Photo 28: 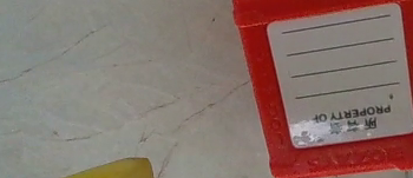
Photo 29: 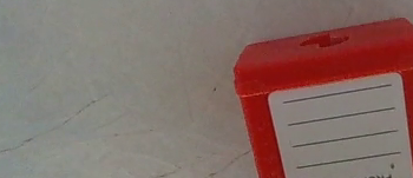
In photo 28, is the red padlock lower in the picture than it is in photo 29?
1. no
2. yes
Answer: 1
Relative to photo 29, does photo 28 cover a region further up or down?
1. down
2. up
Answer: 1
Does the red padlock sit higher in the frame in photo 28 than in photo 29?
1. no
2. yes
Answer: 2
